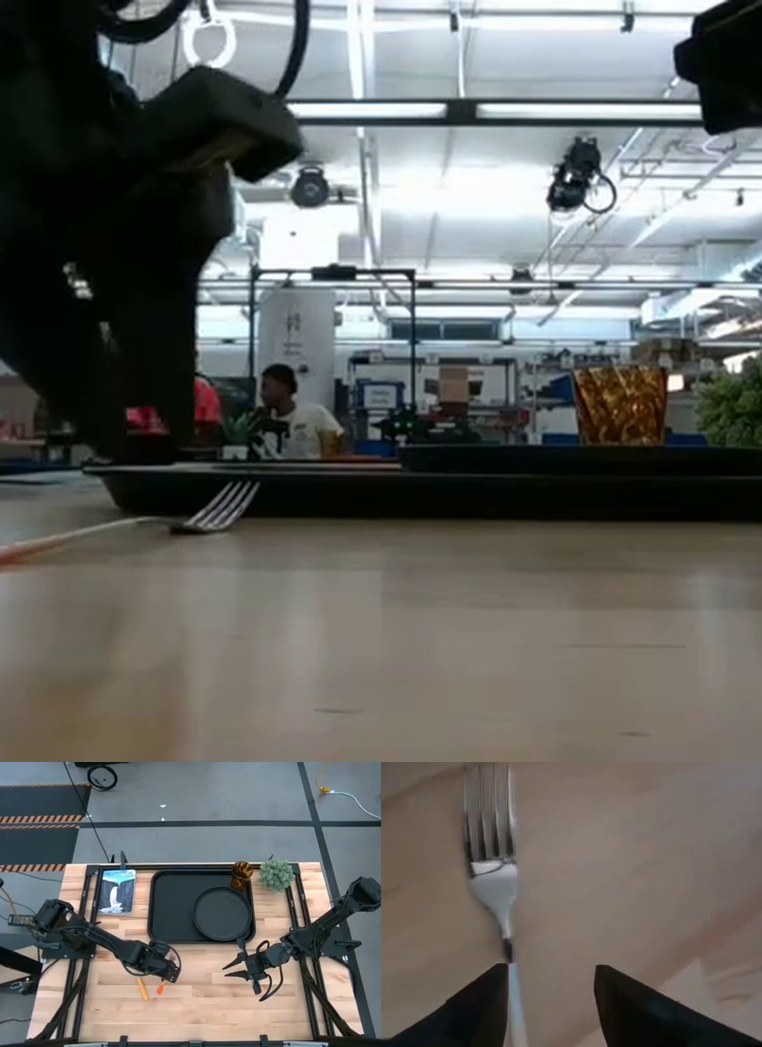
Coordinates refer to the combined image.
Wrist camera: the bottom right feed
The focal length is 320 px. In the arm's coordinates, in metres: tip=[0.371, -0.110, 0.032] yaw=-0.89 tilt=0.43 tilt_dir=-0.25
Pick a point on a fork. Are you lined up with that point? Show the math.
Fork: pixel (490, 846)
Going straight down, the gripper lands at: (519, 959)
Offset right in the image ≈ -0.013 m
Offset up in the image ≈ 0.051 m
Image right, in the arm's axes = (cos(yaw), sin(yaw)) = (cos(-0.89), sin(-0.89)) = (0.629, -0.777)
Image up, in the arm's axes = (-sin(yaw), cos(yaw)) = (0.777, 0.629)
Move = offset right × image right + offset up × image up = -0.013 × (0.629, -0.777) + 0.051 × (0.777, 0.629) = (0.031, 0.042) m
Target = tip + move = (0.371, -0.110) + (0.031, 0.042) = (0.402, -0.068) m
Length of the move = √(0.031² + 0.042²) = 0.052 m
Lined up (within 0.02 m)? 0.052 ≥ 0.02, so no
